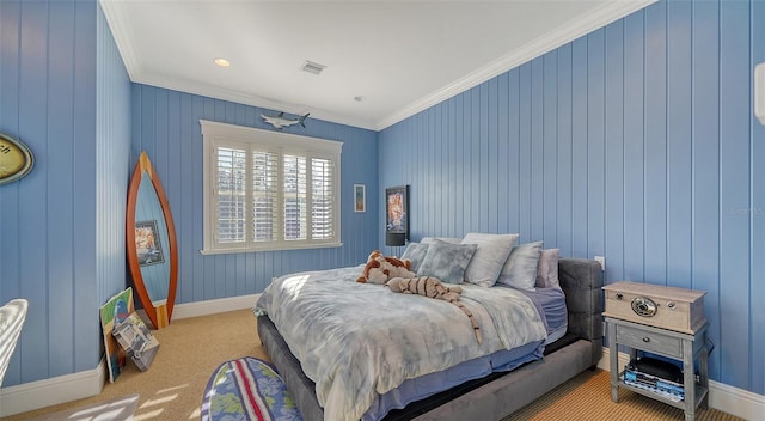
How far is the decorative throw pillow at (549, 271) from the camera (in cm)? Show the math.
Opposite edges: (548, 249), (548, 288)
Physical size ≈ 31.5 cm
Apparent size = 288 − 249 = 39 px
Focal length ≈ 310 px
Distance from the camera = focal length × physical size ÷ apparent size = 310 × 31.5 ÷ 39 = 250.4 cm
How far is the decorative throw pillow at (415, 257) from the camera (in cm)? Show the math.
Opposite edges: (426, 243), (412, 271)
Physical size ≈ 31.3 cm
Apparent size = √((426 − 412)² + (271 − 243)²) = 31 px
Distance from the camera = focal length × physical size ÷ apparent size = 310 × 31.3 ÷ 31 = 313.0 cm
